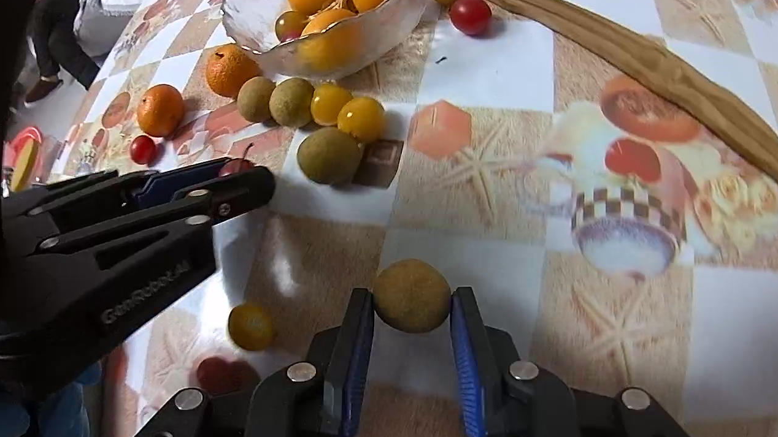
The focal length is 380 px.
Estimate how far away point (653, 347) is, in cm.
11.4
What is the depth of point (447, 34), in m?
0.194
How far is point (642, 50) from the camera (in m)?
0.149
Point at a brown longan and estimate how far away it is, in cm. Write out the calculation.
Pixel: (412, 295)
Edges: (373, 296), (450, 296)
Size in the image = 450 - 373 = 77 px
Physical size ≈ 2.4 cm
Distance = focal length · physical size / size in the image = 380 · 2.4 / 77 = 11.8 cm
